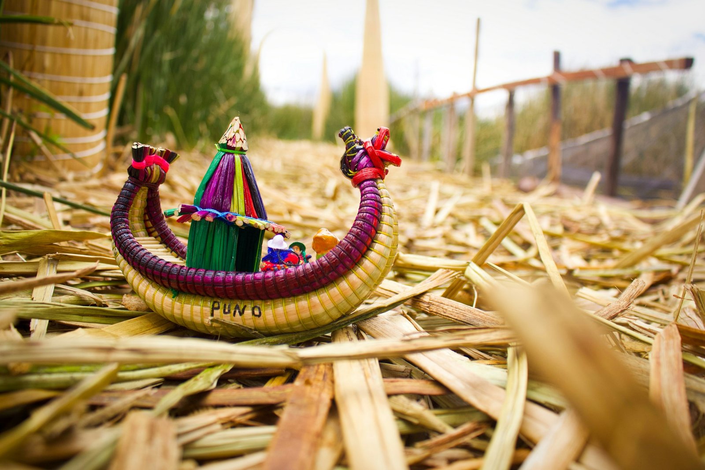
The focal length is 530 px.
(1) Estimate how far from the lens the wooden post at <471, 115> is. Roughly is fine.
Solution: about 4.5 m
(2) Camera distance of the wooden fence at <555, 127>? Roughly is fine.
Solution: about 4.0 m
(3) What's the biggest dimension of the wooden post at <471, 115>? Roughly is fine.
Solution: about 1.5 m
